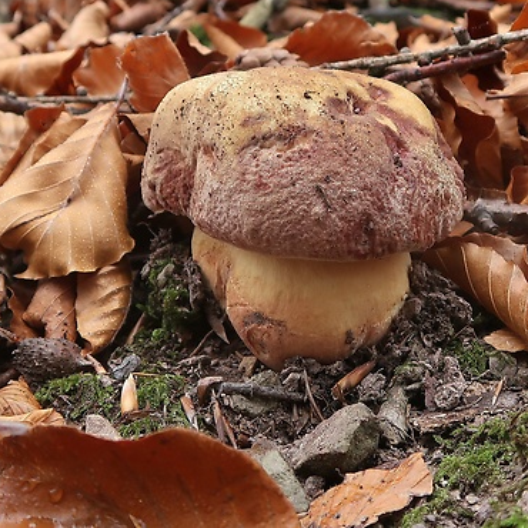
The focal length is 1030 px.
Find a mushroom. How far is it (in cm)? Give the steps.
Pixel: (304, 201)
Endpoints: (176, 87), (407, 290)
Apparent span = √((407 - 176)² + (290 - 87)²) = 308 px
Real span ≈ 9.7 cm
Distance = focal length · real span / apparent span = 1030 · 9.7 / 308 = 32.4 cm
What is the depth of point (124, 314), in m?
0.381
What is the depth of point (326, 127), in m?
0.316
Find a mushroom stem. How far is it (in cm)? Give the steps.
Pixel: (303, 300)
Endpoints: (209, 283), (397, 311)
Apparent span = √((397 - 209)² + (311 - 283)²) = 190 px
Real span ≈ 6.2 cm
Distance = focal length · real span / apparent span = 1030 · 6.2 / 190 = 33.6 cm
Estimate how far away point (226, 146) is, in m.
0.322
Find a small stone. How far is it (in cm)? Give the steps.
Pixel: (338, 443)
Endpoints: (296, 470), (376, 418)
Apparent span = √((376 - 296)² + (470 - 418)²) = 95 px
Real span ≈ 2.8 cm
Distance = focal length · real span / apparent span = 1030 · 2.8 / 95 = 30.4 cm
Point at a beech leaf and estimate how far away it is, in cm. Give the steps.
Pixel: (67, 203)
Endpoints: (23, 276), (114, 110)
Apparent span = √((114 - 23)² + (276 - 110)²) = 189 px
Real span ≈ 7.1 cm
Distance = focal length · real span / apparent span = 1030 · 7.1 / 189 = 38.7 cm
